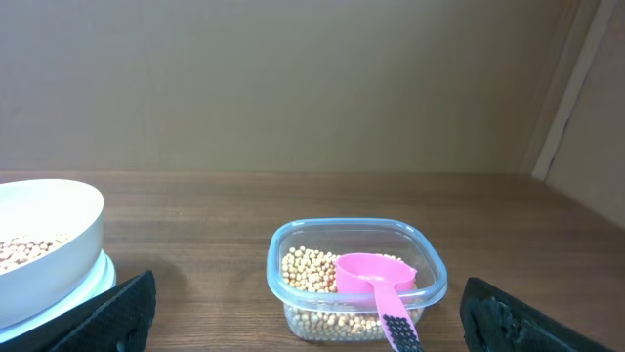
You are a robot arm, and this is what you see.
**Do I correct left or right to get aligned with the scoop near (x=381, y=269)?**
right

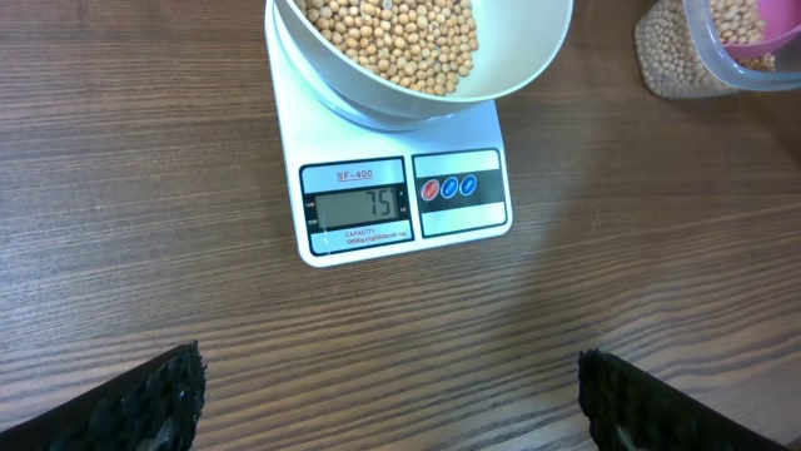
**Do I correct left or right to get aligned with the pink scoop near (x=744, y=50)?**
right

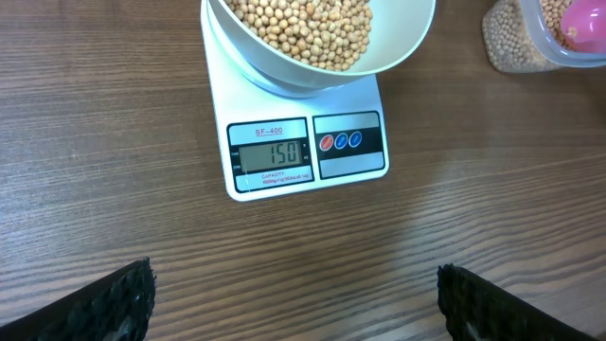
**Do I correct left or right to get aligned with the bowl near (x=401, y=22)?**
right

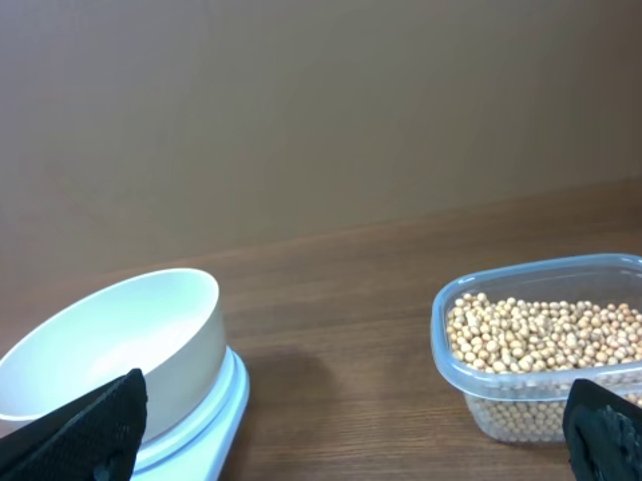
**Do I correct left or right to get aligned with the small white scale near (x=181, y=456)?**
left

